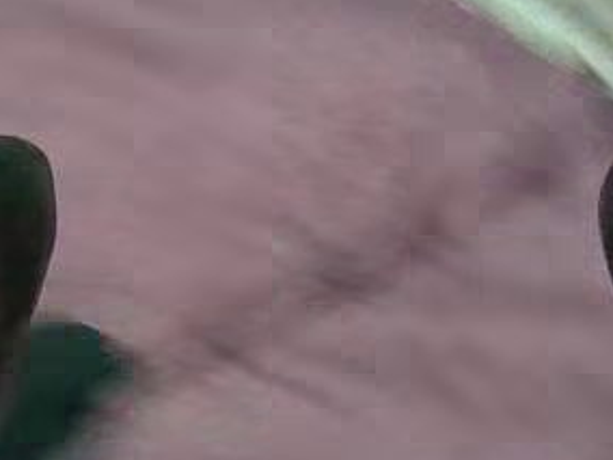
What's farther from the viewpoint: point (x=301, y=59) or point (x=432, y=197)?
Answer:
Point (x=301, y=59).
What's farther from the viewpoint: point (x=577, y=104) or point (x=240, y=281)?
Answer:
Point (x=577, y=104).
What's farther from the viewpoint: point (x=385, y=333) or point (x=439, y=50)?
Answer:
Point (x=439, y=50).
What is the distance between the camera and point (x=128, y=206)?
Answer:
Approx. 8.2 inches.
Point (x=385, y=333) is how far from point (x=432, y=197)?
Answer:
Approx. 1.5 inches.
